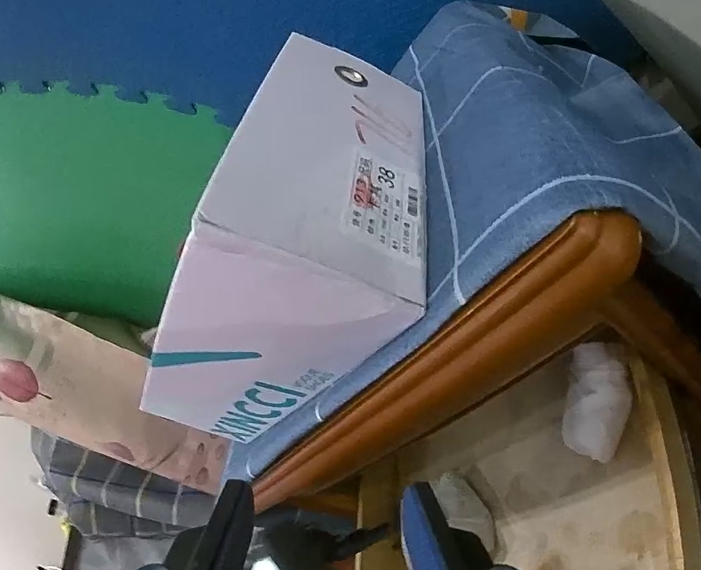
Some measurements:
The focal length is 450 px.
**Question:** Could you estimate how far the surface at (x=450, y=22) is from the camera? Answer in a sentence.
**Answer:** Seen from the camera, the surface at (x=450, y=22) lies at a depth of 34.9 cm.

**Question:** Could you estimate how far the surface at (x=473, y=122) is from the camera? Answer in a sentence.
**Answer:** Seen from the camera, the surface at (x=473, y=122) lies at a depth of 23.2 cm.

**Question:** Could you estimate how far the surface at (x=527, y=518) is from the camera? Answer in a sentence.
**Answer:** Seen from the camera, the surface at (x=527, y=518) lies at a depth of 32.5 cm.

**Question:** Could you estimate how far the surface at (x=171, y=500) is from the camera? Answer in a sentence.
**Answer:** Seen from the camera, the surface at (x=171, y=500) lies at a depth of 97.7 cm.

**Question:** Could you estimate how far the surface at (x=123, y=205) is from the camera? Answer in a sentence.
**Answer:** Seen from the camera, the surface at (x=123, y=205) lies at a depth of 68.4 cm.

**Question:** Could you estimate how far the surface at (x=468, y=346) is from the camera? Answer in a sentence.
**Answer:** Seen from the camera, the surface at (x=468, y=346) lies at a depth of 18.2 cm.

